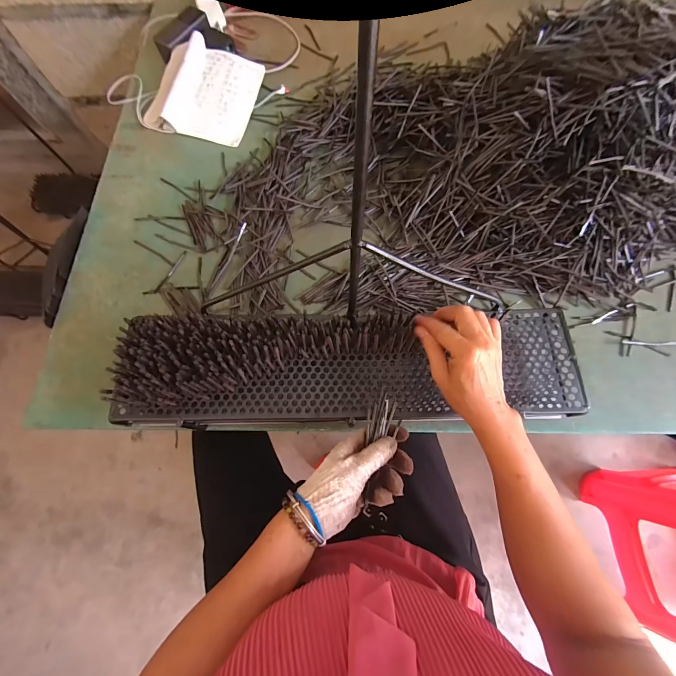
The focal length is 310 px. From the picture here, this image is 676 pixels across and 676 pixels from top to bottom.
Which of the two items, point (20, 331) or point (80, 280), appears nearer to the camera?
point (80, 280)

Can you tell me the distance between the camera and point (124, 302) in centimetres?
54.8

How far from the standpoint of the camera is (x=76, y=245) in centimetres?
58.1

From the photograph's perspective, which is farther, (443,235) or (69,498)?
(69,498)

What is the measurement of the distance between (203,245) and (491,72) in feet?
1.912

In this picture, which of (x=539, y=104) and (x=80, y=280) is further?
(x=80, y=280)

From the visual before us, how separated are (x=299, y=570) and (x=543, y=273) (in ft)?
1.785

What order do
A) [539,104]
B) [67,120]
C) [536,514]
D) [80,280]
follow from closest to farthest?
1. [536,514]
2. [539,104]
3. [80,280]
4. [67,120]

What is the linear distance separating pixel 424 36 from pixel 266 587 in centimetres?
111.3

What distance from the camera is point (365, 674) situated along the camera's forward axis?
20.5 cm

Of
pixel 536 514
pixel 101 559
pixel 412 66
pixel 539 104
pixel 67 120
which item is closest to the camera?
pixel 536 514

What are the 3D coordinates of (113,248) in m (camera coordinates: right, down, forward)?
(-0.414, -0.165, 0.580)

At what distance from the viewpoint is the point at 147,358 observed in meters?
0.386

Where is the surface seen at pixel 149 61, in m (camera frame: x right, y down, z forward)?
(-0.436, -0.642, 0.730)

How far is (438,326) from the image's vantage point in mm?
351

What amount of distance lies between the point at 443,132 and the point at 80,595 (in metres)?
1.526

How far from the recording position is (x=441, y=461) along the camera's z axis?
1.719 ft

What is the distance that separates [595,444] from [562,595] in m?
0.980

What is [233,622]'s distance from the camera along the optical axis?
0.923 feet

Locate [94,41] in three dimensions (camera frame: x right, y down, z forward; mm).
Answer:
(-731, -888, 942)

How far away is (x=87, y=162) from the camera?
1324mm

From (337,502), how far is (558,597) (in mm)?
218

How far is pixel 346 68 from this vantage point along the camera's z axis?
2.404 feet
